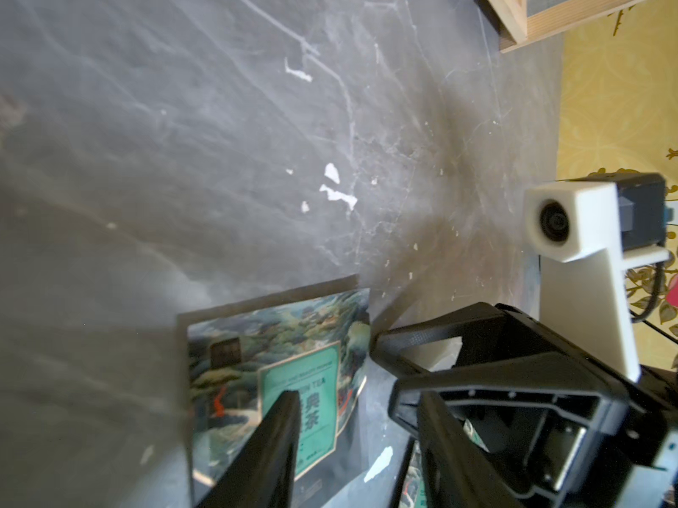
nearest pick (point (x=44, y=415), point (x=319, y=91)):
Point (x=44, y=415).
depth at point (x=363, y=316):
15 centimetres.
farther target (point (x=114, y=374), point (x=304, y=288)):
Point (x=304, y=288).
true distance point (x=65, y=192) to point (x=304, y=288):
8 centimetres.
more distant of point (x=605, y=285) / point (x=65, y=192):
Point (x=605, y=285).
dist point (x=44, y=415) to point (x=605, y=285):
20 centimetres.
point (x=319, y=91) to point (x=363, y=316) straight line:
10 centimetres.
